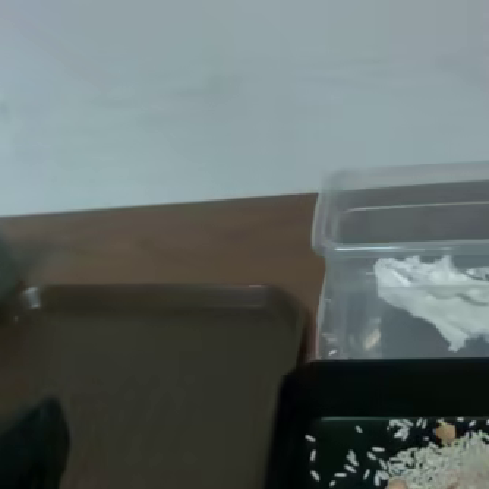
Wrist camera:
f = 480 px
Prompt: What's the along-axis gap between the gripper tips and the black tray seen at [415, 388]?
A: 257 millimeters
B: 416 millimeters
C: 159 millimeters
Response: C

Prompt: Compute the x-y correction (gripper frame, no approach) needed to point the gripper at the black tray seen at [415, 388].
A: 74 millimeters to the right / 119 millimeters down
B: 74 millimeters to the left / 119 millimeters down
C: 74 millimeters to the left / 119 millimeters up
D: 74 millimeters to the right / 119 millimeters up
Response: A

